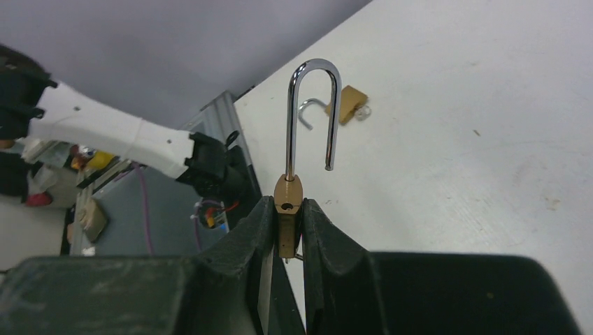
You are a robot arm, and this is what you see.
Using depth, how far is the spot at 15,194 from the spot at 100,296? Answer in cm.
281

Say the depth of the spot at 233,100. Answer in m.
0.76

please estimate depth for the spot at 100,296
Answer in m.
0.03

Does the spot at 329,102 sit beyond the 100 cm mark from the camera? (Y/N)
N

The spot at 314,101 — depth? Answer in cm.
61

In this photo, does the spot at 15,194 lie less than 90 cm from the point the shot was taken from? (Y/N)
N

